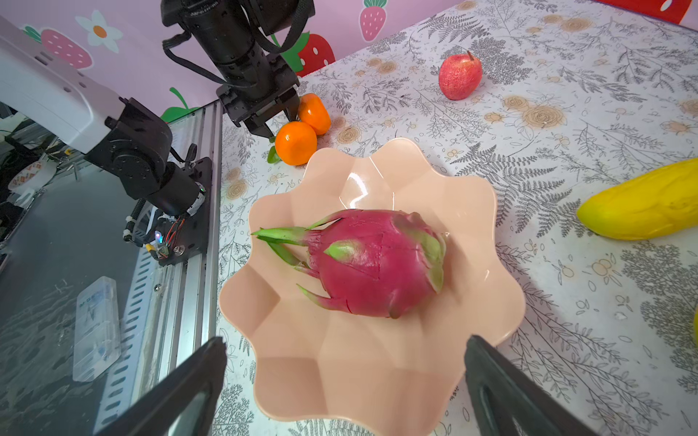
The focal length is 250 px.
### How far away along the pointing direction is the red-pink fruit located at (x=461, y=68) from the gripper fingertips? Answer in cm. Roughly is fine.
~32 cm

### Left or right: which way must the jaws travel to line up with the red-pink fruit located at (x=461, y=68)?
right

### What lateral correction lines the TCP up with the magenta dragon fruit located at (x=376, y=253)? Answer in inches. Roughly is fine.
right by 1 in

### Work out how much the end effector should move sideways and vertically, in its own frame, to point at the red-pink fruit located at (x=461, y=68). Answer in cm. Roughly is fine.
right by 17 cm, up by 10 cm

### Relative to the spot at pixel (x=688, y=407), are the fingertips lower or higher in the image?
higher

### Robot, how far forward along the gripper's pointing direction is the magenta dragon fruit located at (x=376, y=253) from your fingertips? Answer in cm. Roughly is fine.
~9 cm

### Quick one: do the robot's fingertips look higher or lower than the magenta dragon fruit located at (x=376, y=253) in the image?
lower

